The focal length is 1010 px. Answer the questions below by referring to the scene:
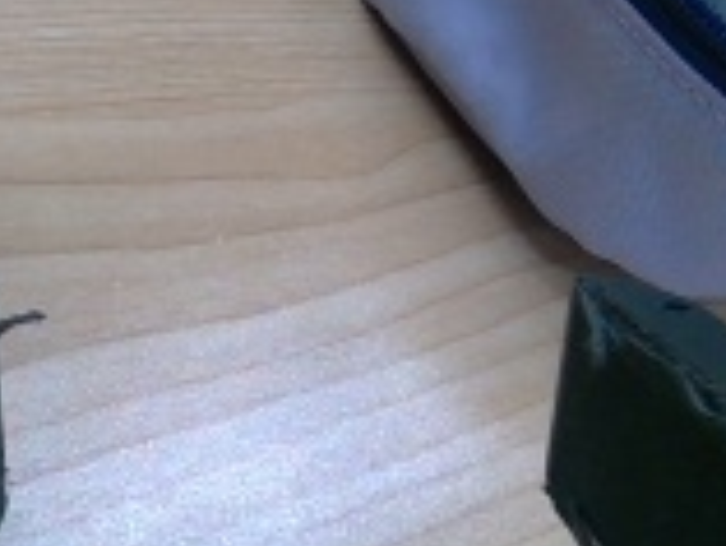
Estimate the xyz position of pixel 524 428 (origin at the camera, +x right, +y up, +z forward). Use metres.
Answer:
(0.024, -0.024, 0.157)

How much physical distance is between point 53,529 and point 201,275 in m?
0.05

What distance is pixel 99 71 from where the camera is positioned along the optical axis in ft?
0.53

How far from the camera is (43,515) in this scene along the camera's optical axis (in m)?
0.11

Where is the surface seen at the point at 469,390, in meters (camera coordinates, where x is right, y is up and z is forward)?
(0.016, -0.018, 0.156)

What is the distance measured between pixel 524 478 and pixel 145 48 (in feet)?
0.31

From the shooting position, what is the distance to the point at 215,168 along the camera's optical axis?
0.16 m

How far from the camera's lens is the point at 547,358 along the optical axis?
0.551 ft

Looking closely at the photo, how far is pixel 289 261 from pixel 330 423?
2.8 centimetres

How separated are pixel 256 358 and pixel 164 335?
0.01 meters

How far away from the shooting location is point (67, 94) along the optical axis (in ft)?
0.51

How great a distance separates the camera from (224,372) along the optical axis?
5.40 inches

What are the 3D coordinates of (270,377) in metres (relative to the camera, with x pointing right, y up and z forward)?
(-0.013, -0.015, 0.140)

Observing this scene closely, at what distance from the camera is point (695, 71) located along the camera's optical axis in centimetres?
15.5

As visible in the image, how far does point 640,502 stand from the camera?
8.1 centimetres

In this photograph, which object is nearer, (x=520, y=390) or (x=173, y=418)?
(x=173, y=418)

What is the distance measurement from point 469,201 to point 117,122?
0.06 meters

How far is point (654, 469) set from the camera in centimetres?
7.9
